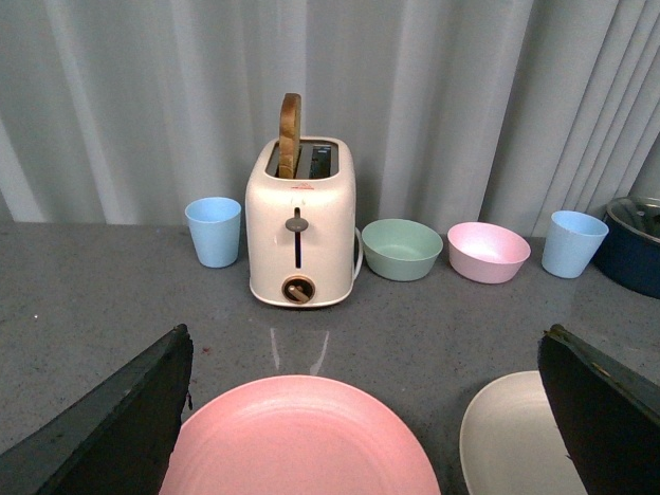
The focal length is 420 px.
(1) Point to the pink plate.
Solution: (300, 441)
